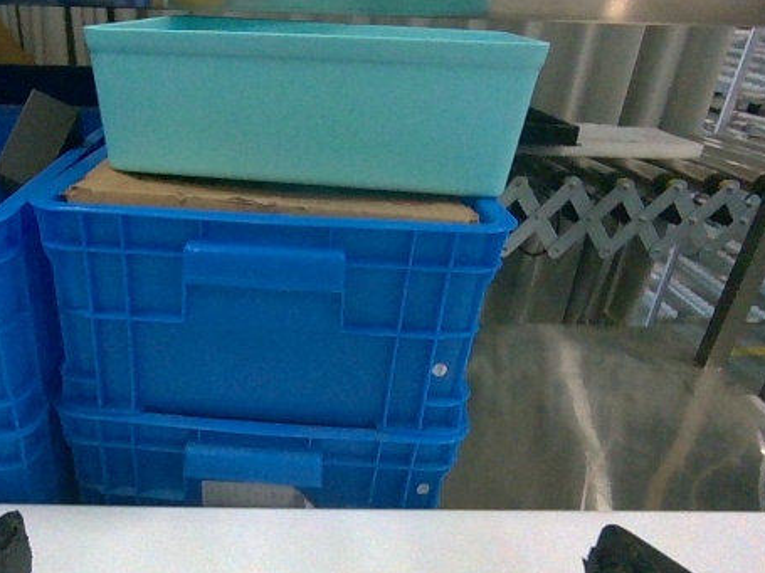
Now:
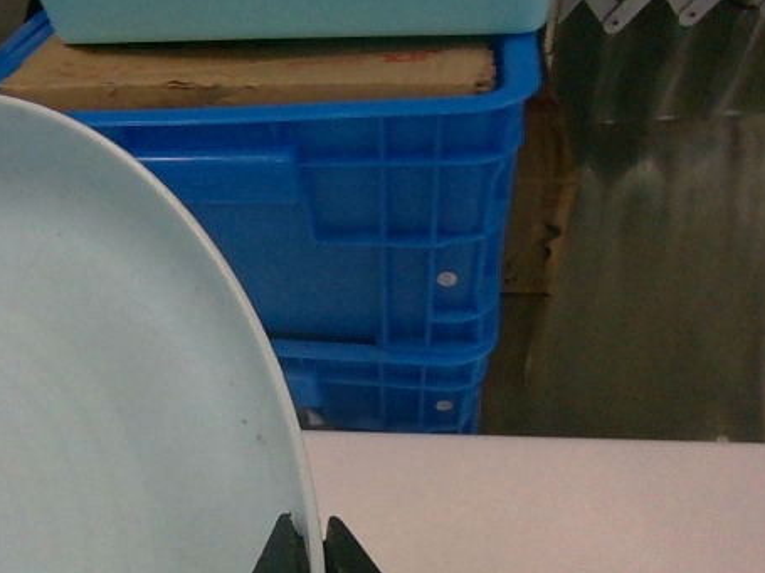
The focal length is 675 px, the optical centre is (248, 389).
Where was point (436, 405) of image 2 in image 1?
[417, 488]
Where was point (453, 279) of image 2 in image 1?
[443, 370]
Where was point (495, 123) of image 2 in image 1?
[490, 245]
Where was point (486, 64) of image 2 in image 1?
[470, 211]
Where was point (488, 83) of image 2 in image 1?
[477, 221]
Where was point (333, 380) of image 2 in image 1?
[332, 462]
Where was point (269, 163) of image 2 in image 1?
[326, 258]
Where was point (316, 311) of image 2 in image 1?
[328, 396]
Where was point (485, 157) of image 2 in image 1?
[483, 268]
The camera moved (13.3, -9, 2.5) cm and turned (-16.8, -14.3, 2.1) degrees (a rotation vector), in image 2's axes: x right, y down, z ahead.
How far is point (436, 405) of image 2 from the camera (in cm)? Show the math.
In image 1: (417, 488)
Lens distortion: small
With the camera's turn undone = (417, 488) rotated by (16.8, 14.3, -2.1) degrees = (614, 277)
Parallax in x = 614 - 436 = 178 px
Pixels from centre = 614 - 248 = 366 px
Depth = (focal length · move right - pixels from centre · move ahead) / parallax = (675 · 13.3 - 366 · 2.5) / 178 = (8977.5 - 915) / 178 = 8062.5 / 178 = 45.3 cm
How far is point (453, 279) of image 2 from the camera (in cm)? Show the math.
In image 1: (443, 370)
Lens distortion: small
With the camera's turn undone = (443, 370) rotated by (16.8, 14.3, -2.1) degrees = (659, 136)
Parallax in x = 659 - 453 = 206 px
Pixels from centre = 659 - 248 = 411 px
Depth = (focal length · move right - pixels from centre · move ahead) / parallax = (675 · 13.3 - 411 · 2.5) / 206 = (8977.5 - 1027.5) / 206 = 7950 / 206 = 38.6 cm
